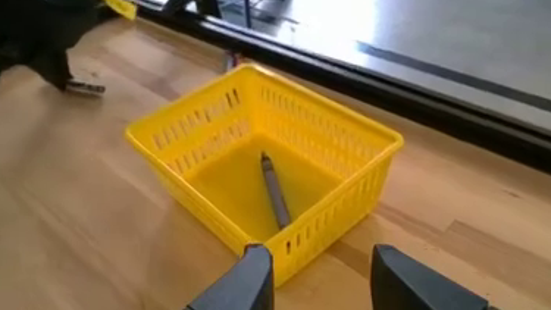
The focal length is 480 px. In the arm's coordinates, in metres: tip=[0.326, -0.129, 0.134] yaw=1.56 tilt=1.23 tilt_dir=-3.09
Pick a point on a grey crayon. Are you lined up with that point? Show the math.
Grey crayon: at (272, 191)
Spot straight below the gripper: below the image
Error right in the image: about -0.041 m
Error up in the image: about 0.175 m
Image right, in the arm's axes = (cos(yaw), sin(yaw)) = (cos(1.56), sin(1.56)) = (0.011, 1.000)
Image up, in the arm's axes = (-sin(yaw), cos(yaw)) = (-1.000, 0.011)
Move = error right * image right + error up * image up = -0.041 * (0.011, 1.000) + 0.175 * (-1.000, 0.011) = (-0.175, -0.039) m
Target = tip + move = (0.326, -0.129) + (-0.175, -0.039) = (0.151, -0.168) m
Length of the move = sqrt((-0.175)^2 + (-0.039)^2) = 0.179 m
Lined up (within 0.02 m)? 0.179 >= 0.02, so no
